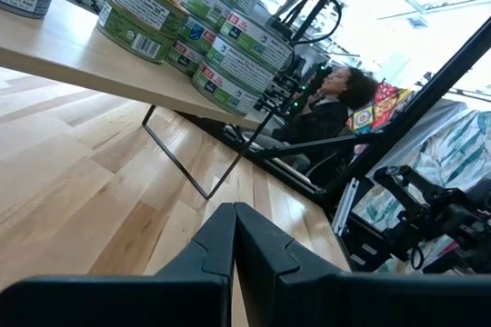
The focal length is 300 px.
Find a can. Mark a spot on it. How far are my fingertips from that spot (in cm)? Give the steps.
Where the fingertips would meet: pixel (236, 217), depth: about 11.0 cm
Can: pixel (232, 98), depth: about 33.1 cm
Ahead = object depth - fingertip depth = 33.1 - 11.0 = 22.1 cm
Right of the fingertips: about 1.6 cm
Down from the fingertips: about -9.5 cm
Distance = sqrt(ahead^2 + right^2 + down^2) = sqrt(22.1^2 + 1.6^2 + (-9.5)^2) = 24.1 cm
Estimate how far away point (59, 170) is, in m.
0.328
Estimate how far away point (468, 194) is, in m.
0.703
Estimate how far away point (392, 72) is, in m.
3.682
